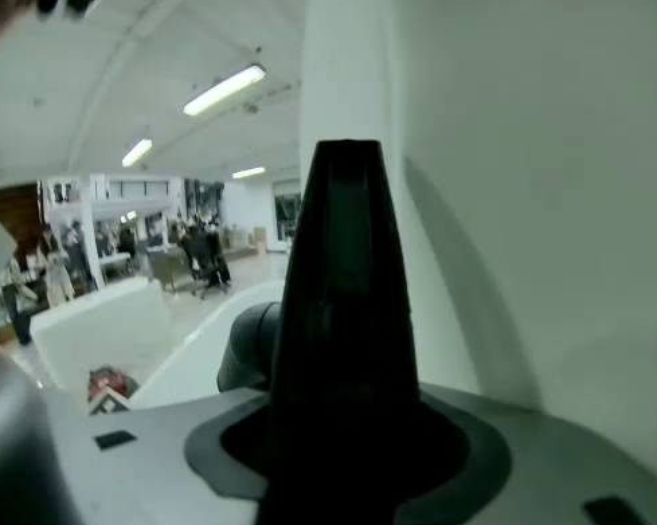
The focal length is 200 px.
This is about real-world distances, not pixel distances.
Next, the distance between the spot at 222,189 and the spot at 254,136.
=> 78.4 inches
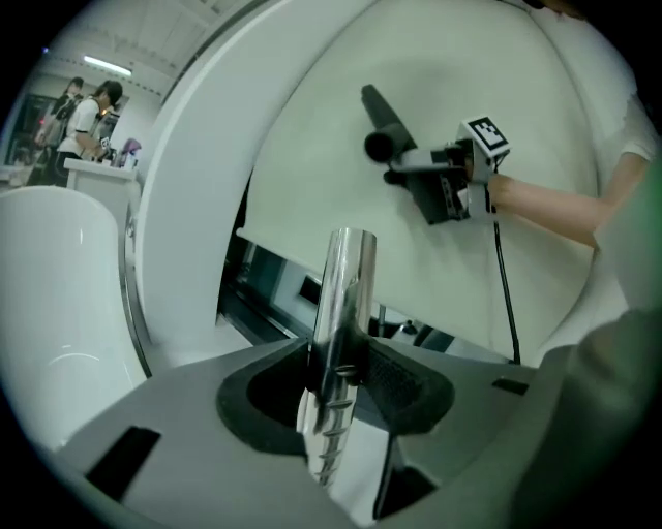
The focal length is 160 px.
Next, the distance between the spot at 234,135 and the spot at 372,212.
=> 12.6 inches
